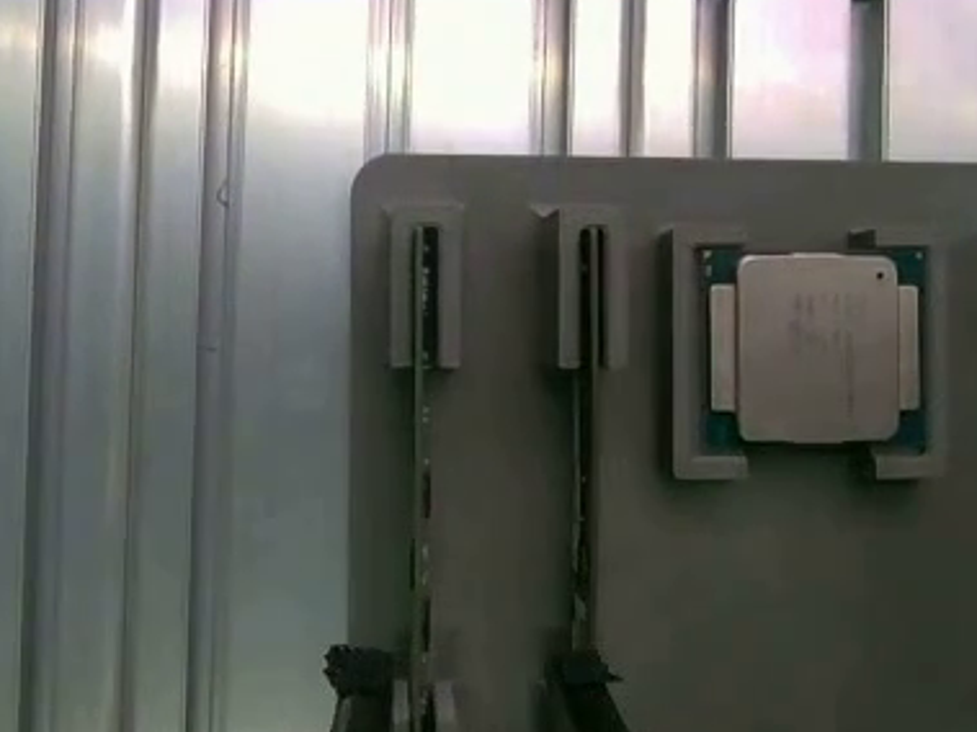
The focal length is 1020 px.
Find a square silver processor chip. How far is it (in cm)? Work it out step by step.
Location: (815, 362)
Opposite edges: (817, 253), (817, 442)
Apparent span = 442 - 253 = 189 px
Actual span ≈ 4.3 cm
Depth = focal length * actual span / apparent span = 1020 * 4.3 / 189 = 23.2 cm
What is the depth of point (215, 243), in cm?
24.6
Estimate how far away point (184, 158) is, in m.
0.25
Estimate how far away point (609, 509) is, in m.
0.24
